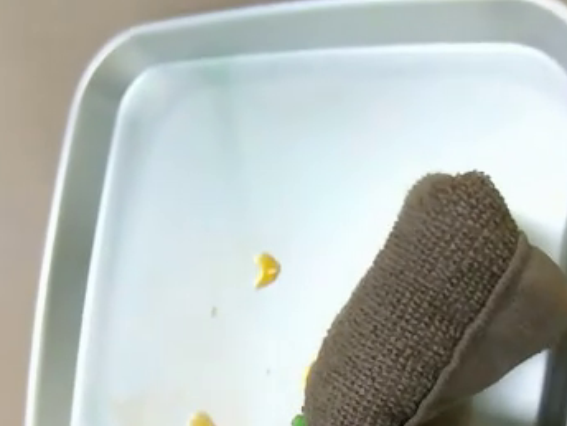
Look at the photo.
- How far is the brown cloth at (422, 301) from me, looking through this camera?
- 11.8 centimeters
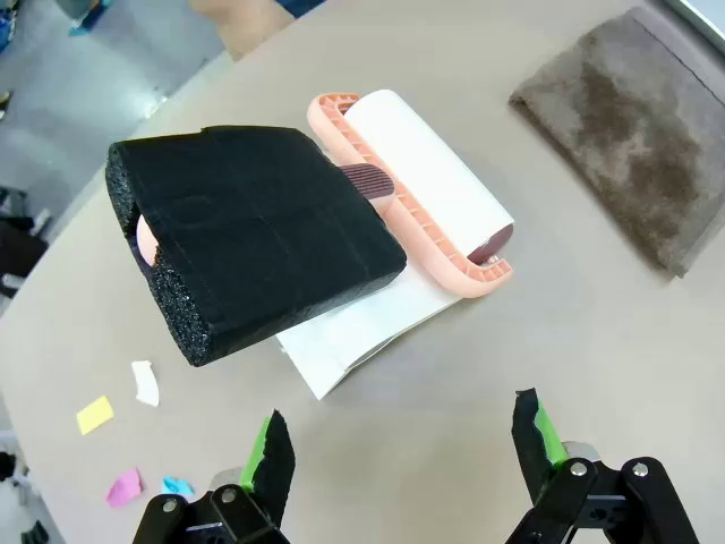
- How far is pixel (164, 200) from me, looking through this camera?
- 10.6 centimeters
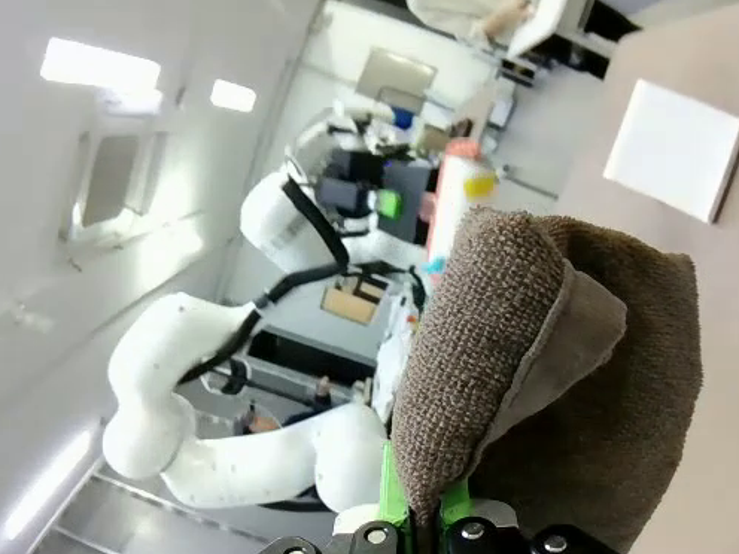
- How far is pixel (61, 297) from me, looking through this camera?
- 252.8 centimeters
